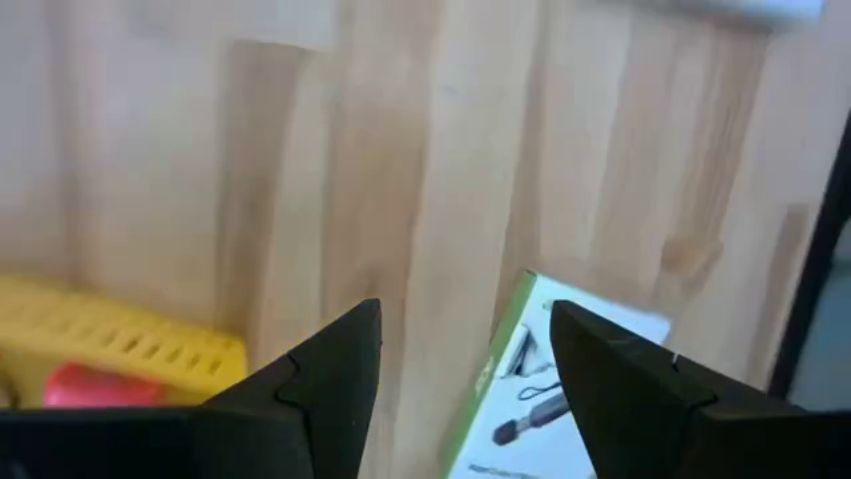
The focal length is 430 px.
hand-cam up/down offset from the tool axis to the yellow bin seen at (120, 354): 0.052 meters down
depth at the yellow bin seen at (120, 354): 0.182 meters
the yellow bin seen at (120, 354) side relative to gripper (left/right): left
